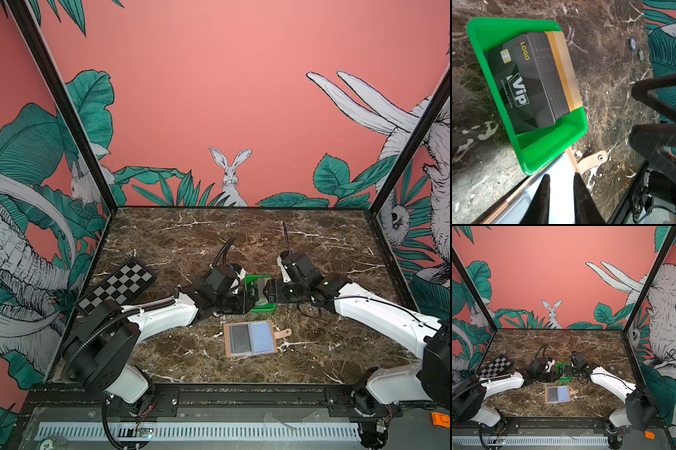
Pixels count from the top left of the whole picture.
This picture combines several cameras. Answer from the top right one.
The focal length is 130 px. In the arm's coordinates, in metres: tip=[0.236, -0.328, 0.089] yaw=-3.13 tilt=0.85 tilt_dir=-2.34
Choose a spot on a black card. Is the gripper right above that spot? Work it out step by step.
Black card: at (524, 81)
Where the gripper would land: (538, 168)
Error right in the picture ≈ -0.012 m
Error up in the picture ≈ 0.078 m
Picture right, in the arm's axes = (cos(yaw), sin(yaw)) = (cos(-3.13), sin(-3.13)) = (-1.000, -0.012)
Picture up, in the arm's axes = (-sin(yaw), cos(yaw)) = (0.012, -1.000)
Move = error right × picture right + error up × picture up = -0.012 × (-1.000, -0.012) + 0.078 × (0.012, -1.000) = (0.013, -0.078) m
New position = tip + move = (0.236, -0.328) + (0.013, -0.078) = (0.249, -0.406) m
Length of the move = √(0.013² + (-0.078)²) = 0.079 m
Lined up (within 0.02 m)? 0.079 ≥ 0.02, so no
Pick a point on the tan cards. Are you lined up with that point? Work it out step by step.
Tan cards: at (565, 67)
Where the gripper would land: (538, 168)
Error right in the picture ≈ 0.031 m
Error up in the picture ≈ 0.099 m
Picture right, in the arm's axes = (cos(yaw), sin(yaw)) = (cos(-3.13), sin(-3.13)) = (-1.000, -0.012)
Picture up, in the arm's axes = (-sin(yaw), cos(yaw)) = (0.012, -1.000)
Move = error right × picture right + error up × picture up = 0.031 × (-1.000, -0.012) + 0.099 × (0.012, -1.000) = (-0.030, -0.099) m
New position = tip + move = (0.236, -0.328) + (-0.030, -0.099) = (0.206, -0.427) m
Length of the move = √((-0.030)² + (-0.099)²) = 0.103 m
Lined up (within 0.02 m)? 0.103 ≥ 0.02, so no
